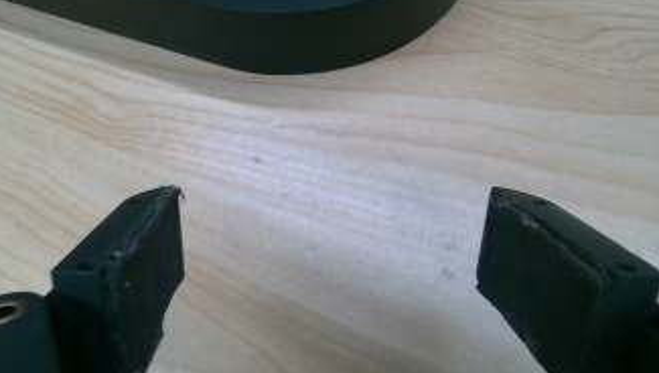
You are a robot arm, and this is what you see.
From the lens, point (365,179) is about 0.146 meters away.
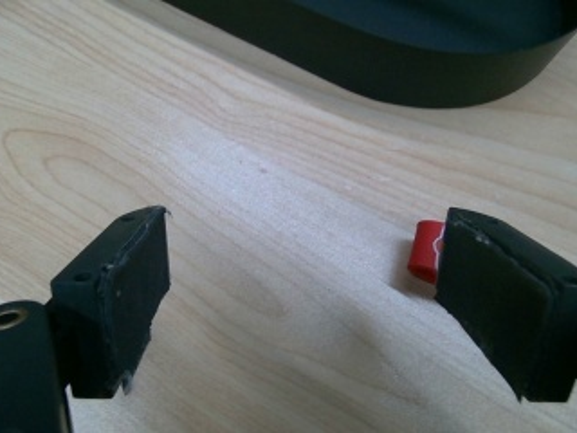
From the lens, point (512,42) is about 0.183 meters away.
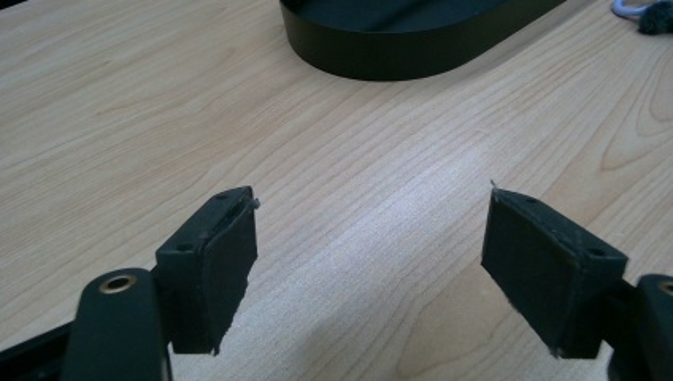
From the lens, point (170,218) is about 0.164 meters away.
